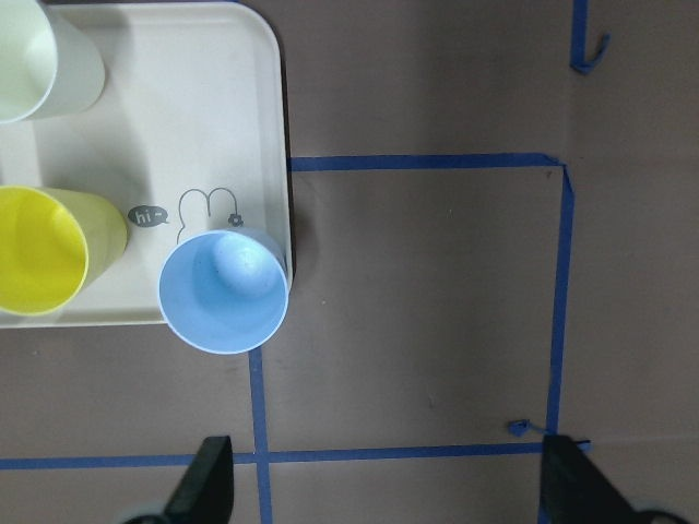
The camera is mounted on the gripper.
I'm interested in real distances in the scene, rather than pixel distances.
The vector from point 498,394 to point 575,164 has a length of 0.19 m.
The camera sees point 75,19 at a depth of 0.33 m.
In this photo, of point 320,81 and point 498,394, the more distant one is point 498,394.
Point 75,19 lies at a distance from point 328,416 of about 0.34 m.
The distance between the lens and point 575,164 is 0.37 m.
